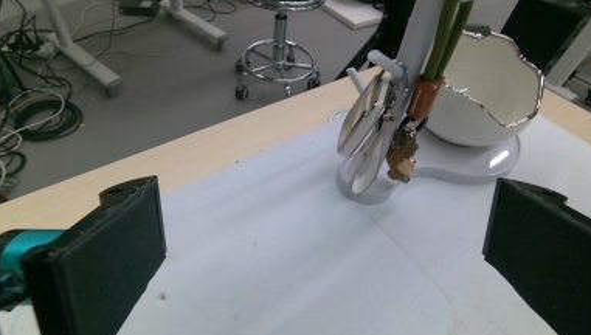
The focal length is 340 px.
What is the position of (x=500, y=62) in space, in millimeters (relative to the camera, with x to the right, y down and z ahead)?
(235, -120, 389)

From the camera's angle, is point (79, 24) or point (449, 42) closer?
point (449, 42)

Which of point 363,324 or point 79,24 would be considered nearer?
point 363,324

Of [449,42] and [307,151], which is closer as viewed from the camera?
[449,42]

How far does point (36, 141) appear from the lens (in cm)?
116.2

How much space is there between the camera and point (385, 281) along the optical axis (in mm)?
281

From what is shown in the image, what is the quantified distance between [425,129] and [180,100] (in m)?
1.196

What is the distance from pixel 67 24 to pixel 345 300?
204.8 centimetres

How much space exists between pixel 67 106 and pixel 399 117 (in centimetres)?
141.5

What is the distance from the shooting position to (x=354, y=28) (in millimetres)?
1948

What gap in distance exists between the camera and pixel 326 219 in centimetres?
31.6

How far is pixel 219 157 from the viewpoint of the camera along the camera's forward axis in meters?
0.375

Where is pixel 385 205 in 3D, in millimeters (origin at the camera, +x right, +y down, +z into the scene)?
(89, 38, 334)

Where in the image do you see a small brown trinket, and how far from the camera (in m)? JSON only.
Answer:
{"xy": [399, 160], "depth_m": 0.309}

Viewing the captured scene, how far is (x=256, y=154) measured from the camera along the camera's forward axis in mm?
362

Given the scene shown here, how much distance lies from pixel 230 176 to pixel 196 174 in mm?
41

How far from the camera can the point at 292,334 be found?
9.69 inches

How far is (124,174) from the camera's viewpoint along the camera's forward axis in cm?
34.3
